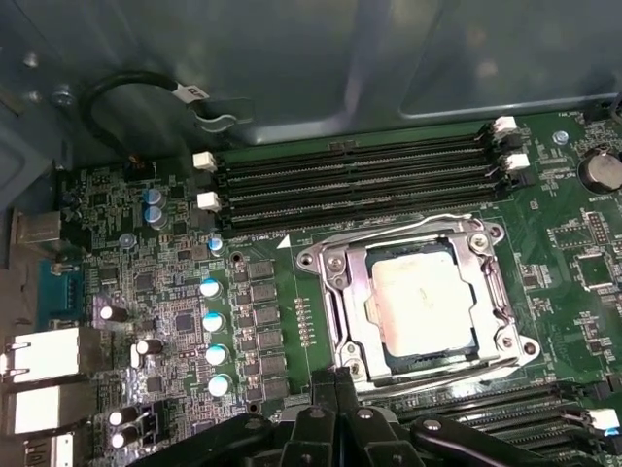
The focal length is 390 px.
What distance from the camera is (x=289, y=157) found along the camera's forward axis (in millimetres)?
193

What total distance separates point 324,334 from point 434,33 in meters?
0.13

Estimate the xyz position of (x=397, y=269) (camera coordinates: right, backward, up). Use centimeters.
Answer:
(4.0, -17.4, -1.4)

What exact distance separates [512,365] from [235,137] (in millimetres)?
167

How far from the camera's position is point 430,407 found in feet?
0.54

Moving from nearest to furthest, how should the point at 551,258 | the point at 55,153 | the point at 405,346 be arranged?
1. the point at 55,153
2. the point at 405,346
3. the point at 551,258

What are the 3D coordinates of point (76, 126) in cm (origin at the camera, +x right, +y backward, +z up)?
(-9.3, -15.3, 4.4)

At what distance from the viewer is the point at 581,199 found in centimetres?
19.7

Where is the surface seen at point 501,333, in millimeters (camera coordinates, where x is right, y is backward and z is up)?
(86, -170, -42)

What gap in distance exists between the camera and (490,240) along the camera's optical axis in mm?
183

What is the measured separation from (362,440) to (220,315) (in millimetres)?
87

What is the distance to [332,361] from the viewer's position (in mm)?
169

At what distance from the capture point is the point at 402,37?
14.4 cm

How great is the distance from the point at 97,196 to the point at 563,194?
234 millimetres

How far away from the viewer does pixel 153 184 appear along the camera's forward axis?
189 mm

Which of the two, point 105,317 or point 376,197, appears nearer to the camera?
point 105,317

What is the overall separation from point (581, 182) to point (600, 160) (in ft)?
0.05

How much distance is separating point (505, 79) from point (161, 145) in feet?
0.54

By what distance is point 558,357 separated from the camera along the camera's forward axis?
0.17 m

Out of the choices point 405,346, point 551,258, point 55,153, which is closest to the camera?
point 55,153

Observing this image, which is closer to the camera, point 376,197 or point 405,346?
point 405,346

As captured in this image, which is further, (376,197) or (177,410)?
(376,197)

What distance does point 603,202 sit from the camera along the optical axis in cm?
19.8
